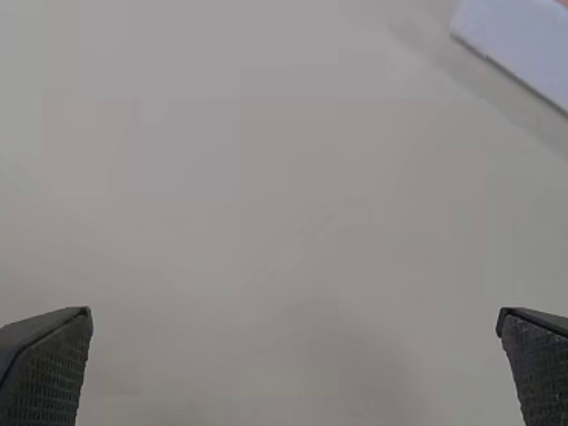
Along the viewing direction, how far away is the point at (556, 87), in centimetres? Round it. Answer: 25
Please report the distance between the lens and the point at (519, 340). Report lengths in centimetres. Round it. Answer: 10
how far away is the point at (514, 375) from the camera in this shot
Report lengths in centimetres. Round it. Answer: 10
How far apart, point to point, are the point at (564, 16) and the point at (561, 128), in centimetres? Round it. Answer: 4
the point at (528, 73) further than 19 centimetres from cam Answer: yes
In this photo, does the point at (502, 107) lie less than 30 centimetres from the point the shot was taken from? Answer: yes
